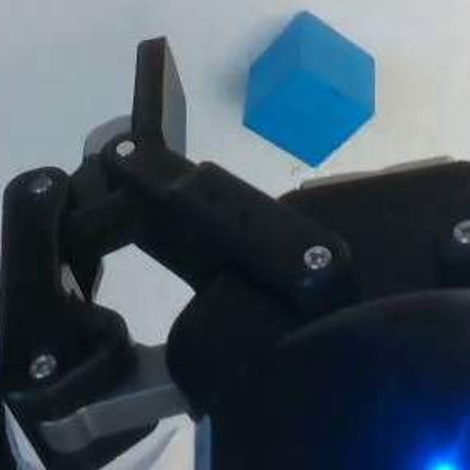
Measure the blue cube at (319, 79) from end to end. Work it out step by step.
Physical size ≈ 6.8 cm
Endpoints: (275, 144), (348, 38)
Size in the image = √((348 - 275)² + (144 - 38)²) = 129 px
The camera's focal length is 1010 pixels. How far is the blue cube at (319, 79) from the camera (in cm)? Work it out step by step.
Depth = focal length × physical size / size in the image = 1010 × 6.8 / 129 = 53.2 cm
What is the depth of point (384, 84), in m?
0.552
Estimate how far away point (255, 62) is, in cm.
54.8
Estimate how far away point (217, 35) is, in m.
0.542
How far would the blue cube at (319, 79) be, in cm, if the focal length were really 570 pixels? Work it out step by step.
Depth = focal length × physical size / size in the image = 570 × 6.8 / 129 = 30.0 cm
